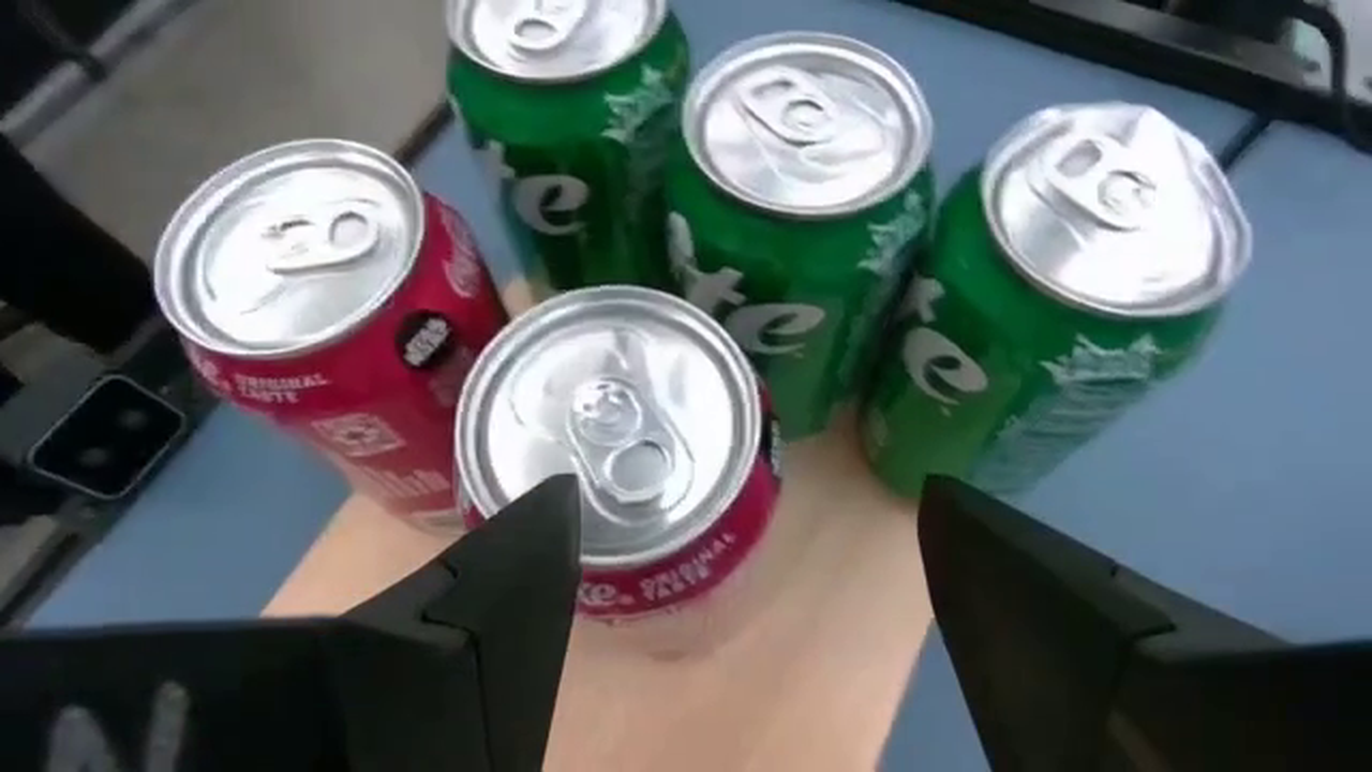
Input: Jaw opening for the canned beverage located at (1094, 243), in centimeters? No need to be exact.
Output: My estimate is 6 centimeters.
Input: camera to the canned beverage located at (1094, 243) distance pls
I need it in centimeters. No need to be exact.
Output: 14 centimeters, roughly.
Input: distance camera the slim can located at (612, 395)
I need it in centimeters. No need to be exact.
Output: The camera is 12 centimeters from the slim can located at (612, 395).
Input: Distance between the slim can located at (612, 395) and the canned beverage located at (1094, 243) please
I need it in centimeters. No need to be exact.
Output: roughly 10 centimeters
